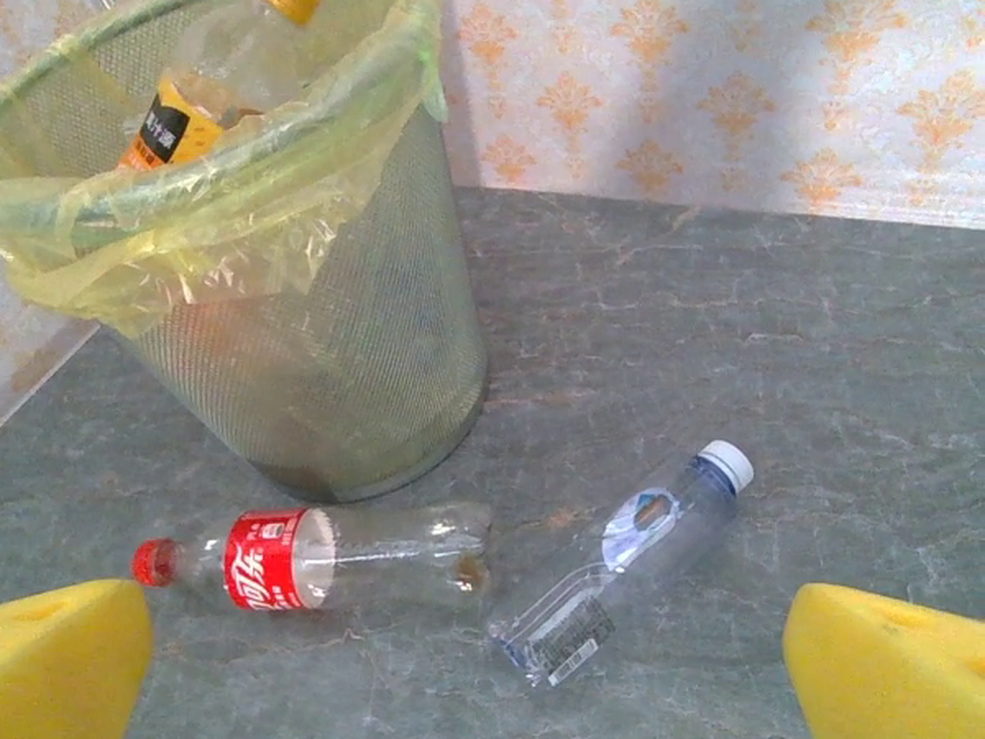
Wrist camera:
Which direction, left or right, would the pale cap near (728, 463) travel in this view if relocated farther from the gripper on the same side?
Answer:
right
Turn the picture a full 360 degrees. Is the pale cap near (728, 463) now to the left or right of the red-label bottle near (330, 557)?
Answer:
right
